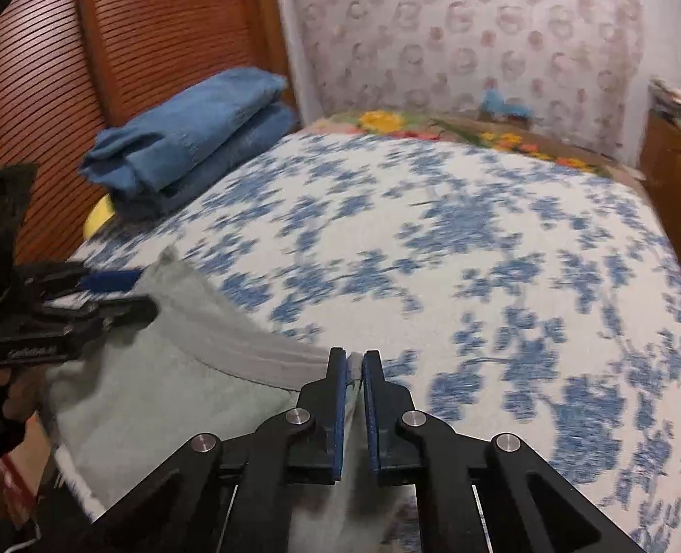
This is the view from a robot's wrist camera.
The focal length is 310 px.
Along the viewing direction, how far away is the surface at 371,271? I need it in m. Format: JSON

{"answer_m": 0.200}

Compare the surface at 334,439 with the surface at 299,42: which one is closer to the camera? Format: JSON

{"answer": "surface at 334,439"}

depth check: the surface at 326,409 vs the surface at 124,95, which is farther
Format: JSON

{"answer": "surface at 124,95"}

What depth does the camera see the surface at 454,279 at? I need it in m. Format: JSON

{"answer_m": 0.184}

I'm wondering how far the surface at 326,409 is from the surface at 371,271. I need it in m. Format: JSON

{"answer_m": 0.126}

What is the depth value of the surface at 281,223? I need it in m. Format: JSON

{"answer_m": 0.256}

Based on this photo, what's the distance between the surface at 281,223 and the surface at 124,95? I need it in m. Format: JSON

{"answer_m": 0.836}

